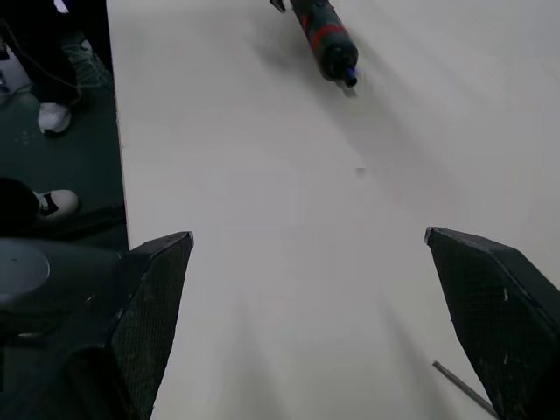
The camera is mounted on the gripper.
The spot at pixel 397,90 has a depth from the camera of 12.2 inches.
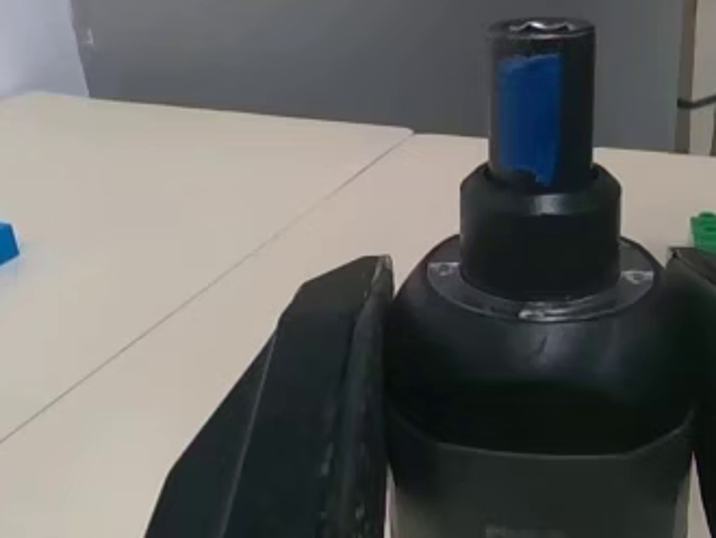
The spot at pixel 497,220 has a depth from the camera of 3.2 inches.
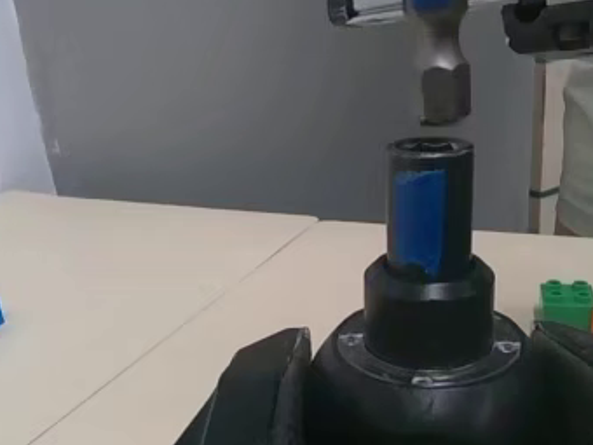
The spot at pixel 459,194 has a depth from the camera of 3.1 inches.
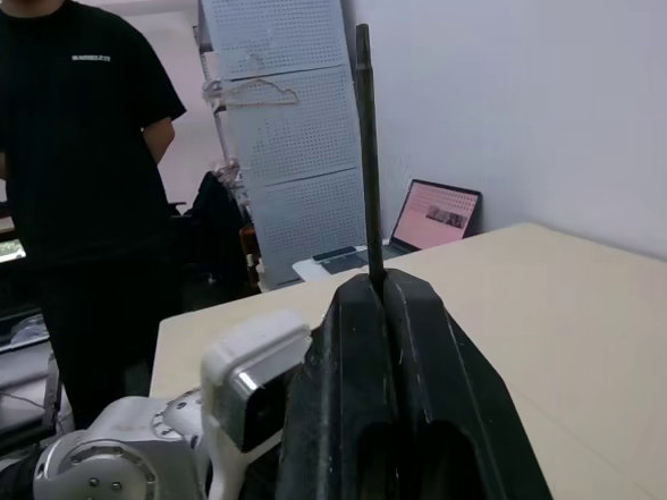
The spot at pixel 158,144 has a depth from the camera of 41.0 inches.
